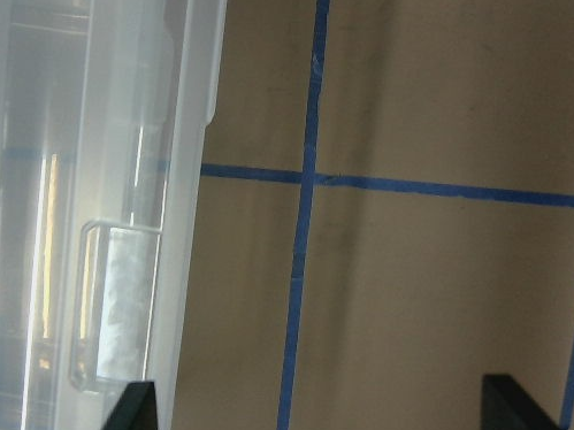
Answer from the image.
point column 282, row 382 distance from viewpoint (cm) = 45.8
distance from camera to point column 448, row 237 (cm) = 43.7
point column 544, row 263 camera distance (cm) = 44.1
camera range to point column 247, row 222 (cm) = 43.4
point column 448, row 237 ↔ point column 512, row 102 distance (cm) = 11.7
